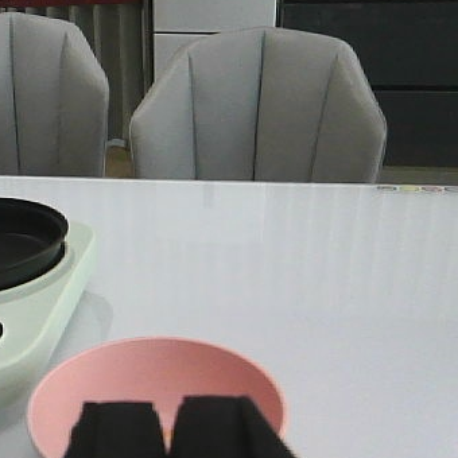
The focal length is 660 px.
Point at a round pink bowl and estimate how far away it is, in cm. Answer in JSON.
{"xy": [158, 371], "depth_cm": 39.1}
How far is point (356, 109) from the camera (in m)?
1.20
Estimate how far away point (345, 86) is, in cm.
122.5
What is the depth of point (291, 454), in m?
0.09
